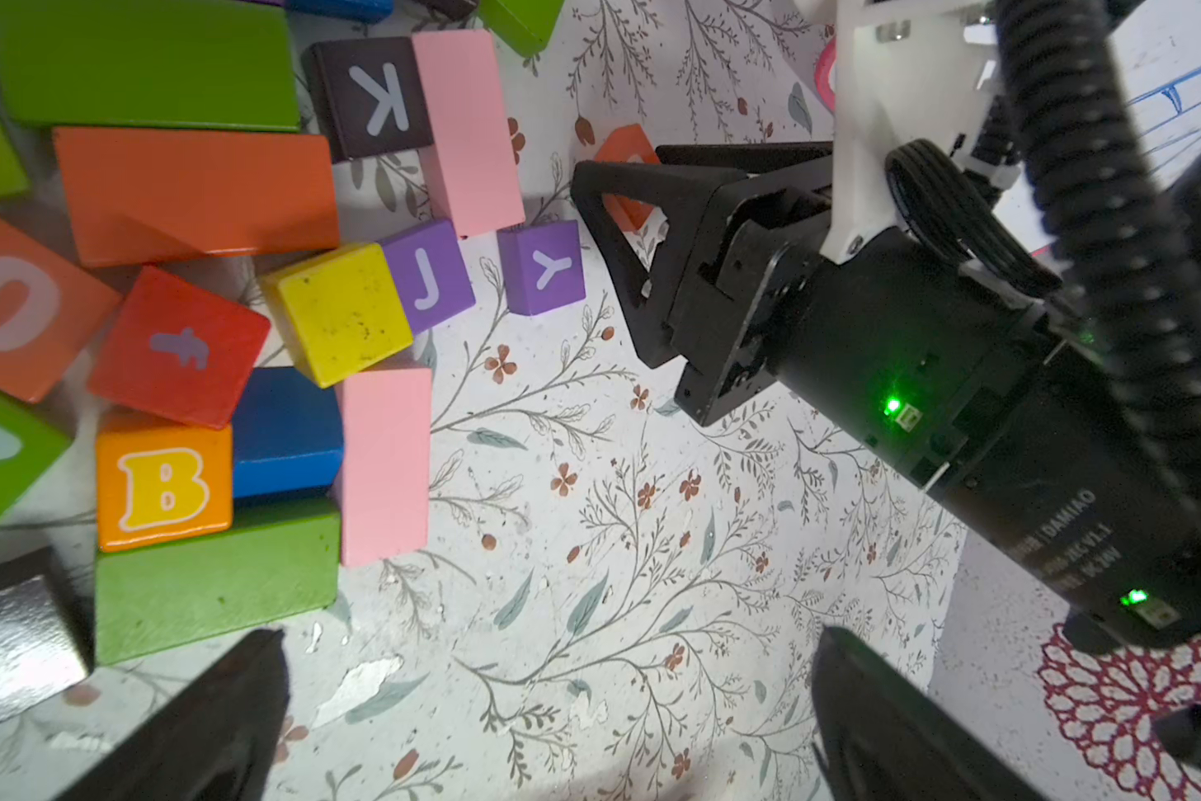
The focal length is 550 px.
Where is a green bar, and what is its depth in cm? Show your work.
Location: (181, 593)
Edges: (203, 536), (228, 631)
Span in the image = √((228 − 203)² + (631 − 536)²) = 98 px
True span ≈ 2.9 cm
Depth = focal length × true span ÷ span in the image = 550 × 2.9 ÷ 98 = 16.3 cm
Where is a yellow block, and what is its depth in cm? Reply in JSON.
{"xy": [334, 304], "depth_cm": 14.9}
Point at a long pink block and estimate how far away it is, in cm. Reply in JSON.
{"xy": [472, 174], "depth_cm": 18.6}
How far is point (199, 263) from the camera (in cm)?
15.4
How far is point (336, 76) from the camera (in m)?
0.157
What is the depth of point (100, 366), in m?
0.125
